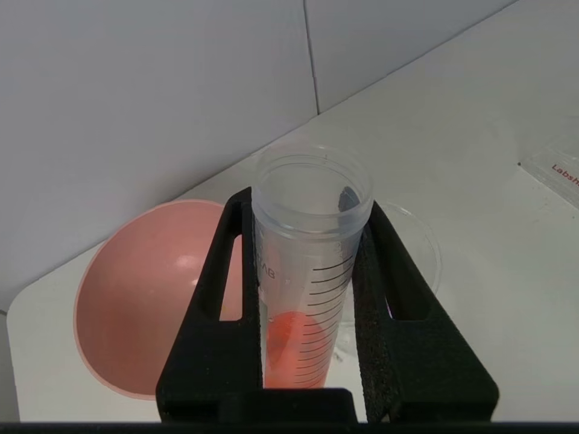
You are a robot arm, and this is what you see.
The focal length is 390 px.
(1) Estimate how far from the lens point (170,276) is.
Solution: about 13.3 inches
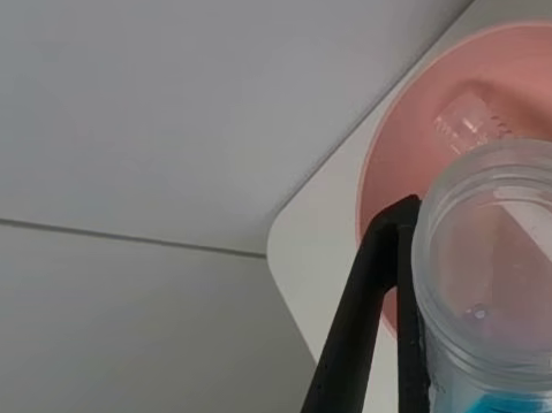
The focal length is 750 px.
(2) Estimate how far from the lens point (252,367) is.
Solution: about 25.3 inches
